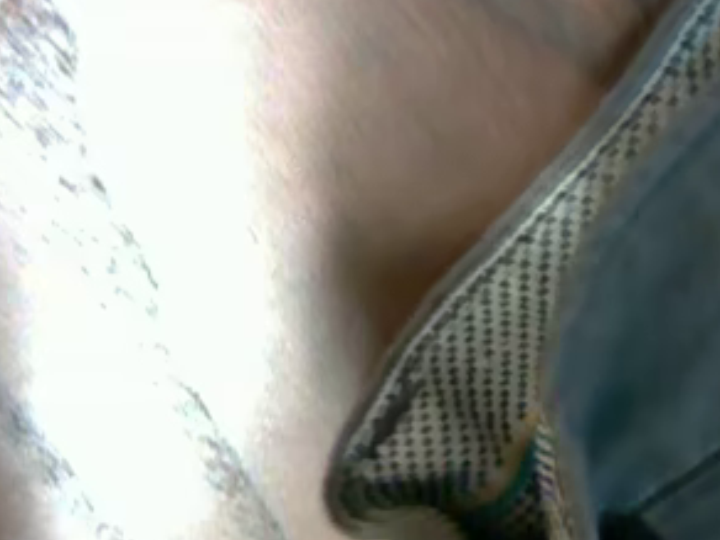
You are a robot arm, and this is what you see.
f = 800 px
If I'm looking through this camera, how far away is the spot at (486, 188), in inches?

That's 3.3 in.

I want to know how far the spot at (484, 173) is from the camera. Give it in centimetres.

Roughly 8.4 cm.

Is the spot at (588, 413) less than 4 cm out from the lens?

nope

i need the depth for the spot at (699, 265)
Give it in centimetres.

Somewhere near 8.3 cm.

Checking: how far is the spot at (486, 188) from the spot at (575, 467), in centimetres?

Around 3.1 cm, point to point.

